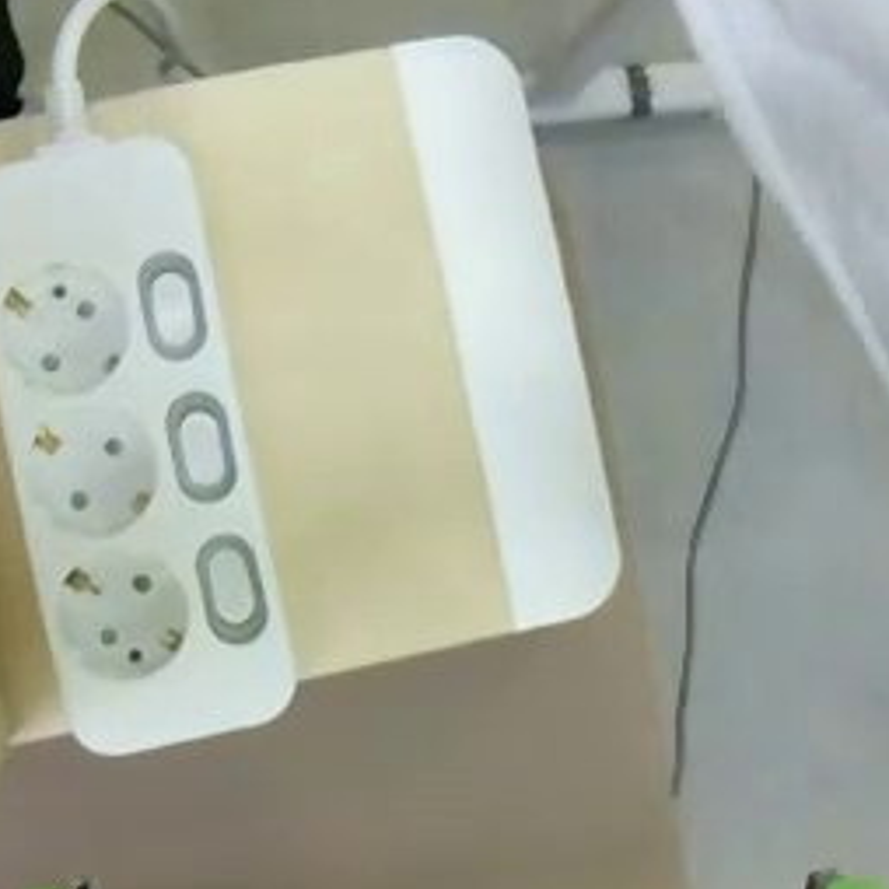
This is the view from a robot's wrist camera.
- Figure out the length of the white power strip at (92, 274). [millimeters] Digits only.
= 178
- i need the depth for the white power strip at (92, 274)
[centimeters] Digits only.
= 35.4
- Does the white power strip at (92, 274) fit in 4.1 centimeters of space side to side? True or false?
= false
